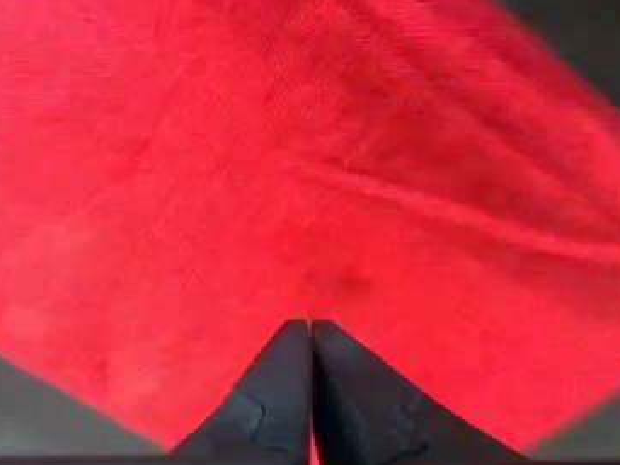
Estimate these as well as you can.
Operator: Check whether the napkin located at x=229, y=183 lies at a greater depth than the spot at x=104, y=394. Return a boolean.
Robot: False
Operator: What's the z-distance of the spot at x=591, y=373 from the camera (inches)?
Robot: 5.2 inches.
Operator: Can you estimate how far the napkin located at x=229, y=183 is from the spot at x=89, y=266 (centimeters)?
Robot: 4.2 centimeters.
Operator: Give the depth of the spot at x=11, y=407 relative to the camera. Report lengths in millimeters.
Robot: 149 millimeters.
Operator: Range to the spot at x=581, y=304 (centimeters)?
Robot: 12.7 centimeters.
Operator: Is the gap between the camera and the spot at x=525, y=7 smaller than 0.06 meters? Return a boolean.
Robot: False
